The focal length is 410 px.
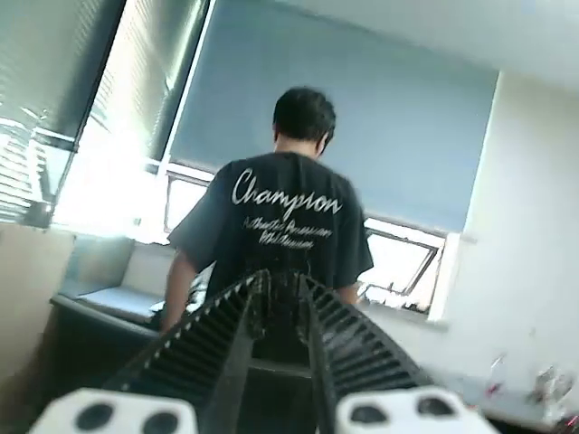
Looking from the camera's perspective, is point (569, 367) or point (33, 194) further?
point (569, 367)

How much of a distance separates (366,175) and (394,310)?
0.65 metres

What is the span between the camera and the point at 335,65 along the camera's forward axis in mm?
2003

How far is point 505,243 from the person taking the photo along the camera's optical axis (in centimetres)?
201.7

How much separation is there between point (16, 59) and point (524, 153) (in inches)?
83.99

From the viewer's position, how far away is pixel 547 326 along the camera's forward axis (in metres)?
1.99

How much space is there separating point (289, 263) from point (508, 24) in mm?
1612

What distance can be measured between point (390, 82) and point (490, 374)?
1.48m

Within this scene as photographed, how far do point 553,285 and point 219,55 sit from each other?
1.96m

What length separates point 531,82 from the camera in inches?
82.91

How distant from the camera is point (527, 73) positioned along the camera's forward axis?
81.07 inches

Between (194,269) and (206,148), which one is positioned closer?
(194,269)

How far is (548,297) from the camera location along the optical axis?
2.01 metres

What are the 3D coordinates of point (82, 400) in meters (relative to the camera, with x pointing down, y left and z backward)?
(0.033, 0.036, -0.072)

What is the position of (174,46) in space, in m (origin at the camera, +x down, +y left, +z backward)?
(-0.673, 0.449, -1.668)

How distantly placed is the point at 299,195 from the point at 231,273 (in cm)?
24.9

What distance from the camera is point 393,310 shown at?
6.356 feet

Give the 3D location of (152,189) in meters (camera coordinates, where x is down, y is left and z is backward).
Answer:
(-0.104, 0.591, -1.830)

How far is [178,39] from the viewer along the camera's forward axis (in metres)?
1.69

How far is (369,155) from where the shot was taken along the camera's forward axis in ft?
6.47

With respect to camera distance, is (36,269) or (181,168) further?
(181,168)
